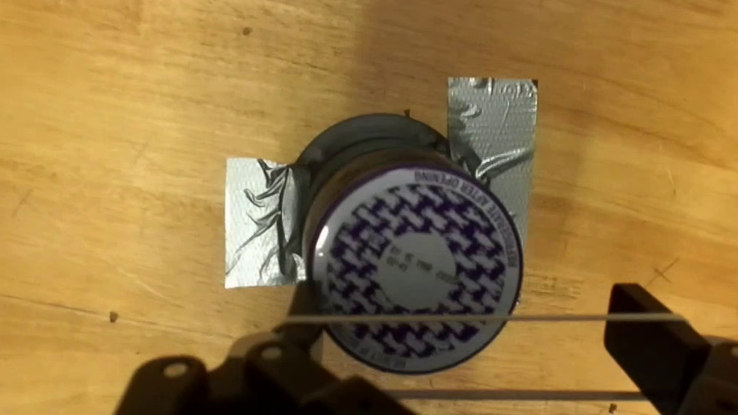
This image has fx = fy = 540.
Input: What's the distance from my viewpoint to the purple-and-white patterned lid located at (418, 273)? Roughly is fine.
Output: 0.16 m.
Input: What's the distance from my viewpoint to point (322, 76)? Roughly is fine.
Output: 0.28 m.
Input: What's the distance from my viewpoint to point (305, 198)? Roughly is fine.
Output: 0.29 m.
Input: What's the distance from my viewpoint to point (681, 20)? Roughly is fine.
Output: 0.29 m.
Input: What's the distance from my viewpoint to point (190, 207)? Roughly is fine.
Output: 0.29 m.
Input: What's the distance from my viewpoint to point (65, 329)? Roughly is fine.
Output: 0.29 m.
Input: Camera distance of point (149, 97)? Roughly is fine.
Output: 0.28 m.
